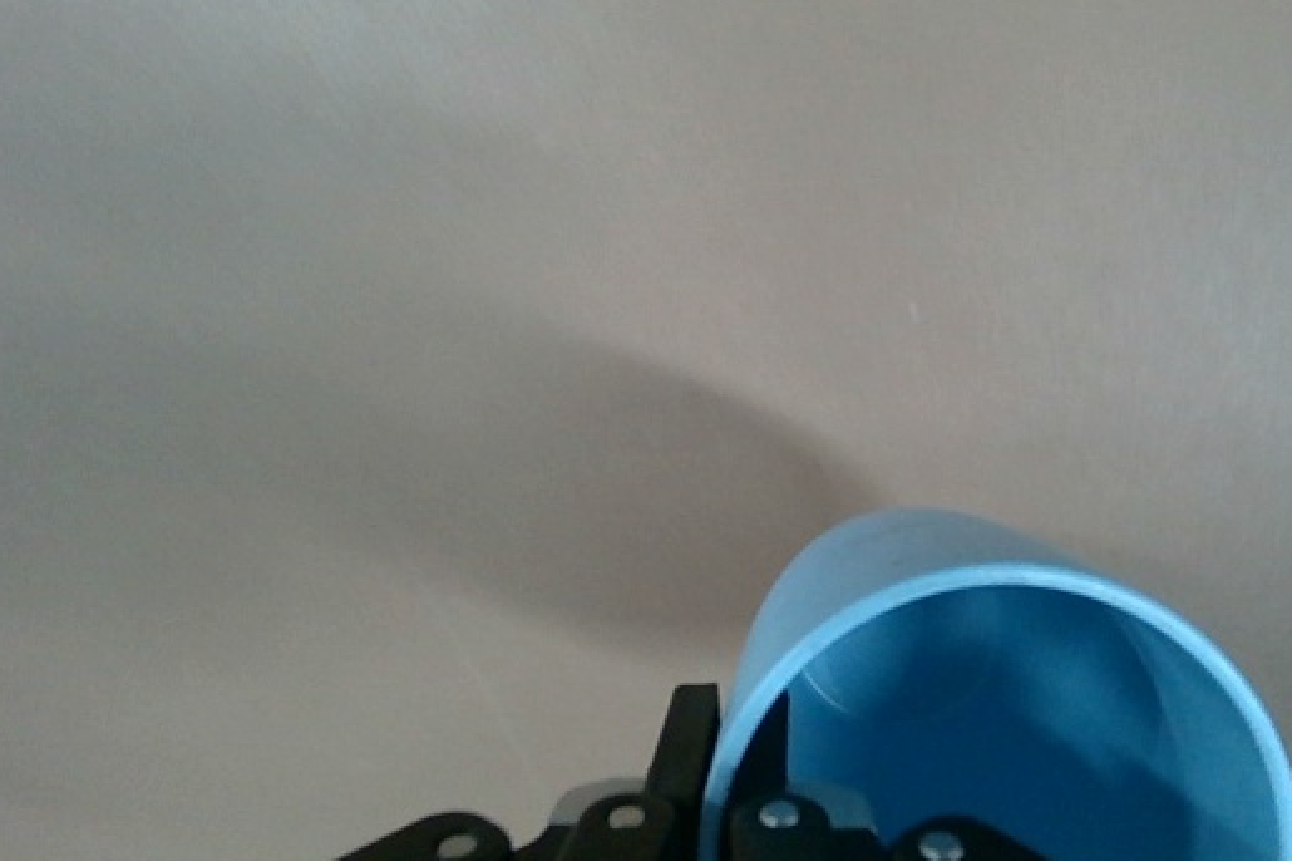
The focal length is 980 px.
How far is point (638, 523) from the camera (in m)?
0.26
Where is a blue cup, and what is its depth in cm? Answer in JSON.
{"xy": [1032, 769], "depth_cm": 19.4}
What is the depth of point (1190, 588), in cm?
26.2
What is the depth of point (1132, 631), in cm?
18.0
